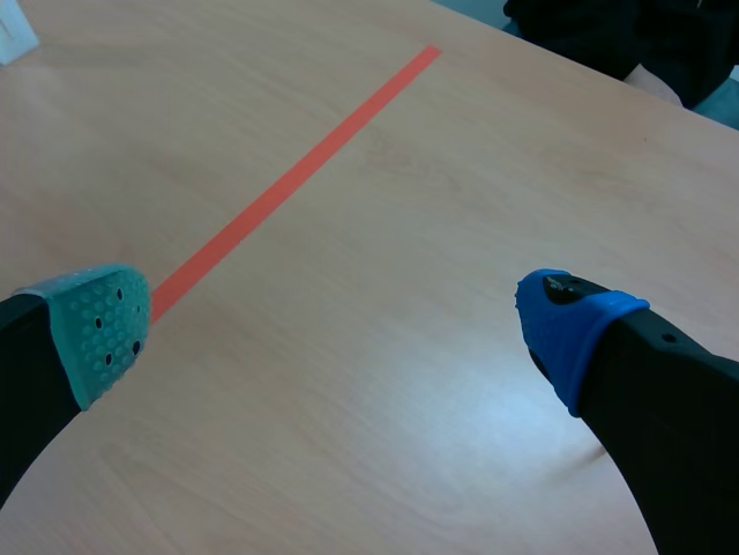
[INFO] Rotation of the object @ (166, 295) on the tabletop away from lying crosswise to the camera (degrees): 56 degrees
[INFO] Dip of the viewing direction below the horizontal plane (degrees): 59 degrees
